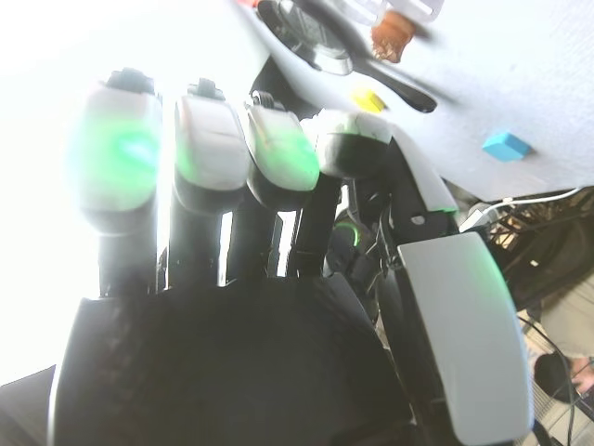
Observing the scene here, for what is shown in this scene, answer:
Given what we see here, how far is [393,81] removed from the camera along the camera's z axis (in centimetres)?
40.7

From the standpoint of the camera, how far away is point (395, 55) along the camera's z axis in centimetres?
31.9

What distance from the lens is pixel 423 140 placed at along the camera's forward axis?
1.855 ft

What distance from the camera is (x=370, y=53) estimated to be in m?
0.380
